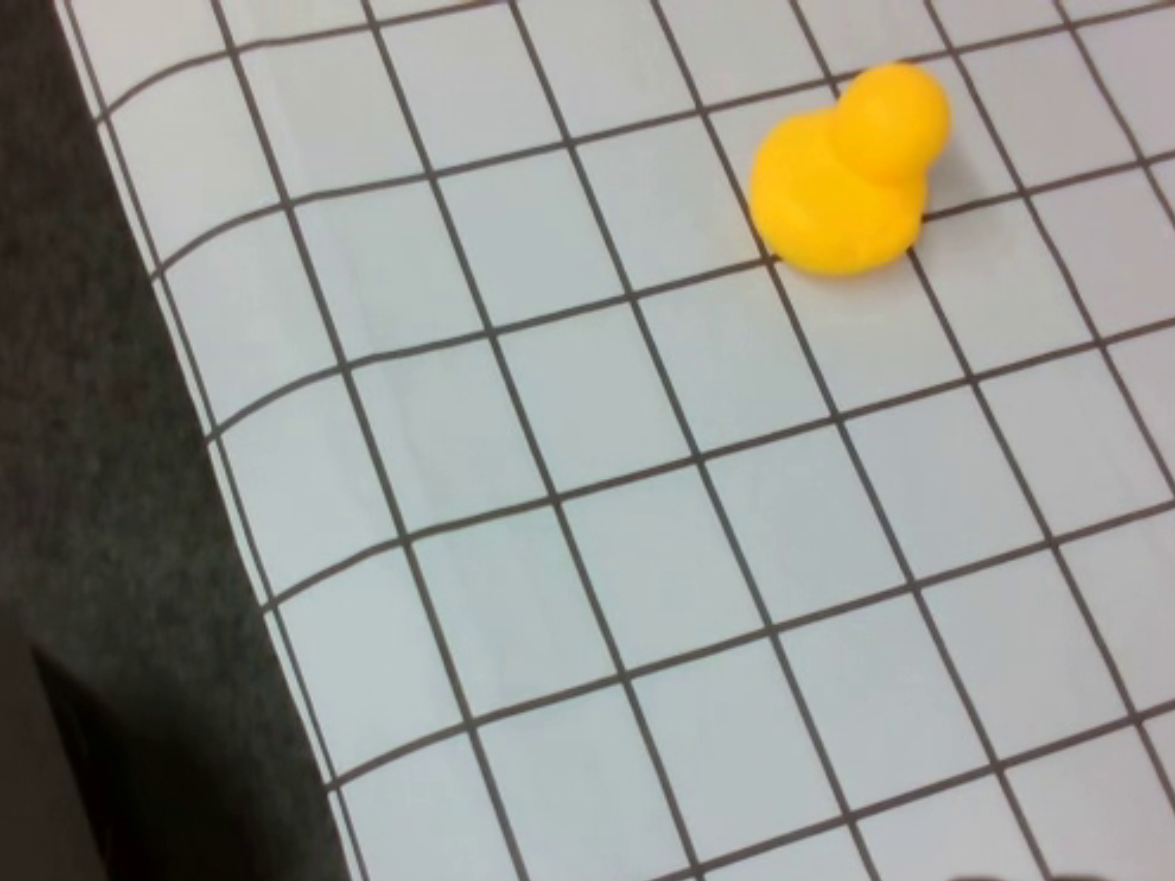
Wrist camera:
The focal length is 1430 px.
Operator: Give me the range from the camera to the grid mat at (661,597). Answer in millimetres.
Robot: around 362 mm
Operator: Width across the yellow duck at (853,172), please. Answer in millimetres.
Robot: around 45 mm
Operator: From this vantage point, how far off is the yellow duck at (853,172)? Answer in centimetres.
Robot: around 37.6 cm
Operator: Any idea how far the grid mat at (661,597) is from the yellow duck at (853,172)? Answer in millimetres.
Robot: around 123 mm
